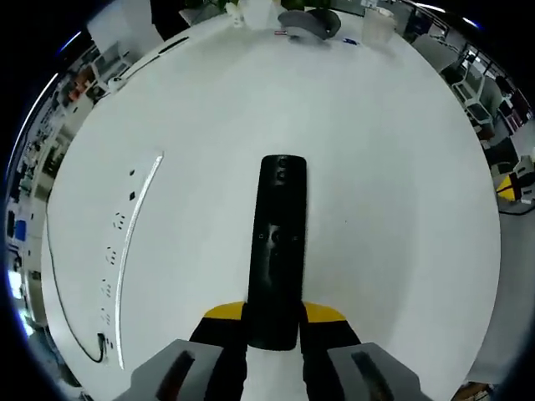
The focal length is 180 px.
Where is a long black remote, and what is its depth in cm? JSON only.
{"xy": [273, 307], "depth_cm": 10.2}
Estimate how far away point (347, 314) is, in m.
0.121
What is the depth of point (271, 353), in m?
0.114
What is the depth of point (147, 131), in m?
0.180
